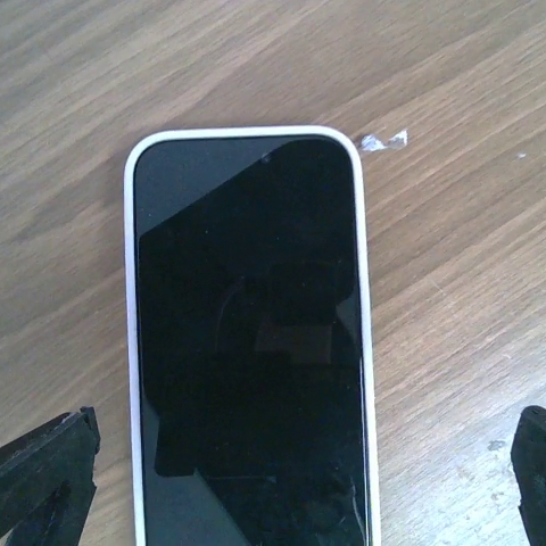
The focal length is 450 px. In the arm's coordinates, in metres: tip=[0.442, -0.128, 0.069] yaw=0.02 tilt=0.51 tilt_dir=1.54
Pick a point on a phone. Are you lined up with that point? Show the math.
Phone: at (254, 440)
Going straight down, the gripper lands at: (298, 394)
Offset right in the picture ≈ -0.015 m
Offset up in the picture ≈ -0.015 m
Picture right, in the arm's axes = (cos(yaw), sin(yaw)) = (cos(0.02), sin(0.02)) = (1.000, 0.020)
Picture up, in the arm's axes = (-sin(yaw), cos(yaw)) = (-0.020, 1.000)
Move = offset right * picture right + offset up * picture up = -0.015 * (1.000, 0.020) + (-0.015) * (-0.020, 1.000) = (-0.015, -0.015) m
Target = tip + move = (0.442, -0.128) + (-0.015, -0.015) = (0.427, -0.143) m
Length of the move = sqrt((-0.015)^2 + (-0.015)^2) = 0.021 m
Lined up (within 0.02 m)? 0.021 >= 0.02, so no
